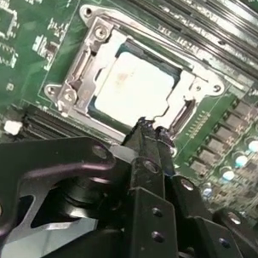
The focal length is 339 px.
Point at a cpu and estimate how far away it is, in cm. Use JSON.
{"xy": [130, 86], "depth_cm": 21.4}
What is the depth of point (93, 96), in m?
0.220
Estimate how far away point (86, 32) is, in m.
0.206
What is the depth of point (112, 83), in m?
0.214
